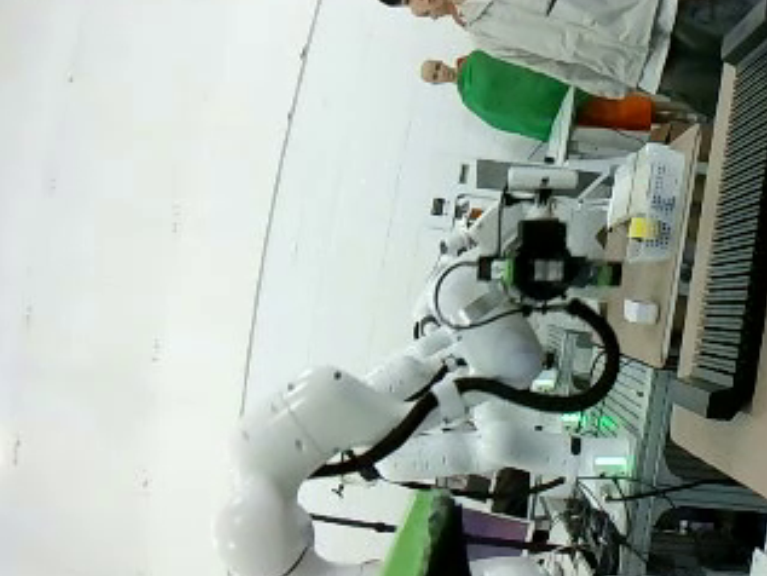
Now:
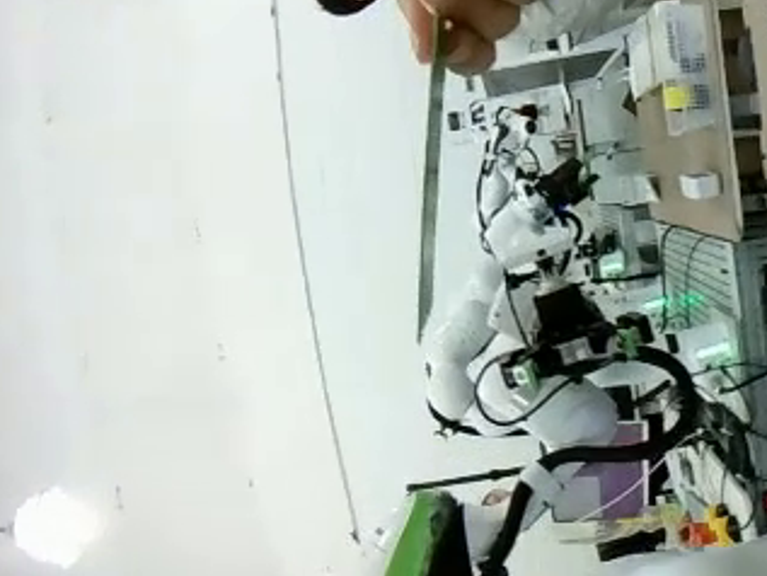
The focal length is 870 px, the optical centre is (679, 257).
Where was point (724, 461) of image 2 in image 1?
[594, 568]
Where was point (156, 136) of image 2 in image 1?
[161, 129]
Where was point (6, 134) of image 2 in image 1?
[26, 73]
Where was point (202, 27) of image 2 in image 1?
[235, 43]
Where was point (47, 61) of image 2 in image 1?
[85, 21]
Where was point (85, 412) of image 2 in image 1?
[13, 359]
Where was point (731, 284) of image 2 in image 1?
[643, 406]
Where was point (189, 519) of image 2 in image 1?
[77, 494]
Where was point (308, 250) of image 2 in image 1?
[266, 283]
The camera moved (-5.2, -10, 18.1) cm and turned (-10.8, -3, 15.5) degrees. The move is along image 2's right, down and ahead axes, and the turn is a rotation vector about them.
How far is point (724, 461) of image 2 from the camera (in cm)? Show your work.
Same point in image 1: (594, 568)
Lens distortion: too large to triangulate
Estimated depth ≈ 222.7 cm
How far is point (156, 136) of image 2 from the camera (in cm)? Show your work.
Same point in image 1: (161, 129)
Lens distortion: too large to triangulate
Estimated depth ≈ 468.1 cm
